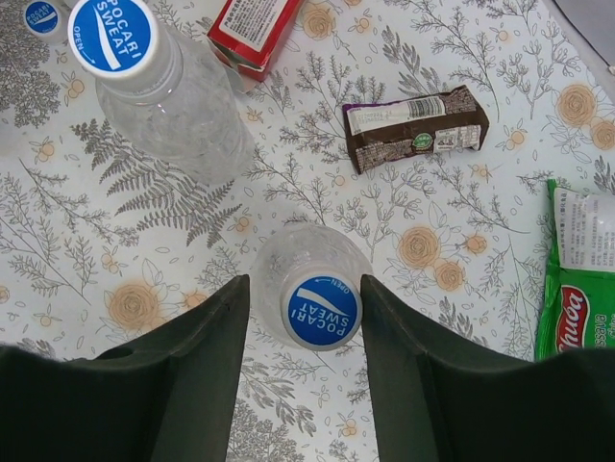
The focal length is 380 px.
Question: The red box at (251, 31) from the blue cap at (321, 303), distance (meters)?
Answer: 0.247

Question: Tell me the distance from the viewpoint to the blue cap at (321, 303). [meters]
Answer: 0.127

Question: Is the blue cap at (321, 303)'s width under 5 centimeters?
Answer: yes

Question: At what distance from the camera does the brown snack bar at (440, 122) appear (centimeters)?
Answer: 32.4

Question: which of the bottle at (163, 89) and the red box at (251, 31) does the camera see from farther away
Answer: red box

